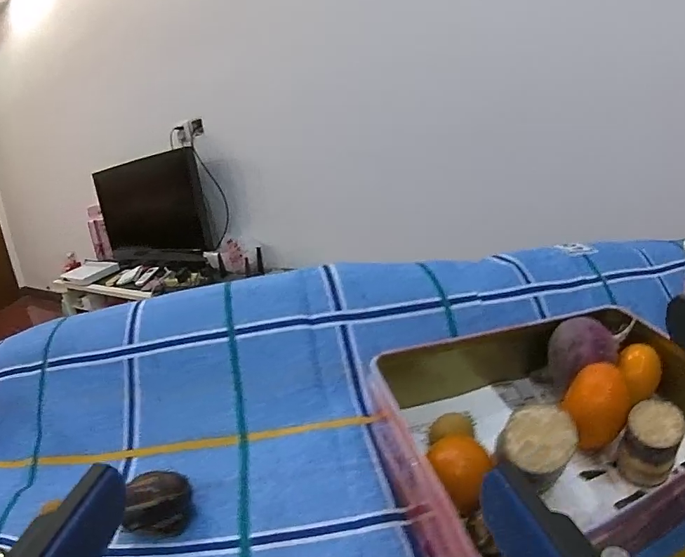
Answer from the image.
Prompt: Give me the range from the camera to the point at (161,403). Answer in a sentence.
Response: Its depth is about 25.9 centimetres.

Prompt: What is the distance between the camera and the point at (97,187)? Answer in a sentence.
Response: The depth is 188.3 centimetres.

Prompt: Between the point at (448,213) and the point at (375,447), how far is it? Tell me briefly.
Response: Straight line: 112.0 centimetres.

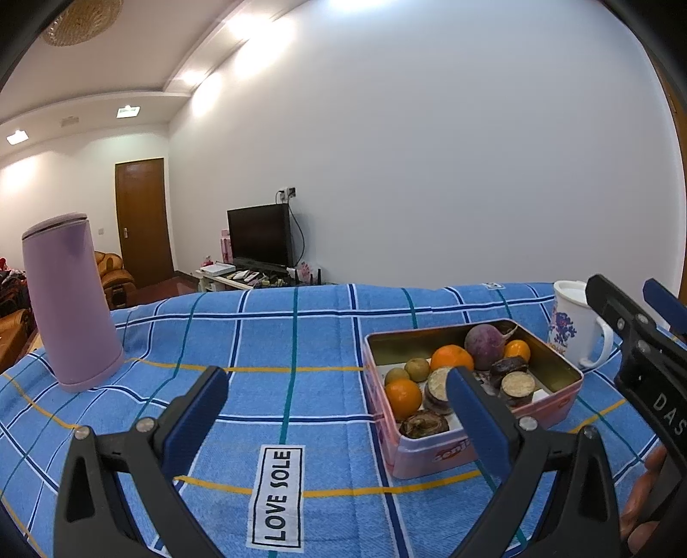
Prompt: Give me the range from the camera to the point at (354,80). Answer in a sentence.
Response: Its depth is about 117.8 centimetres.

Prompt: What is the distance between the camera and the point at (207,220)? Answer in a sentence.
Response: The depth is 265.4 centimetres.

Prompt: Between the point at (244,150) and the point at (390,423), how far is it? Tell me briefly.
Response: Straight line: 238.1 centimetres.

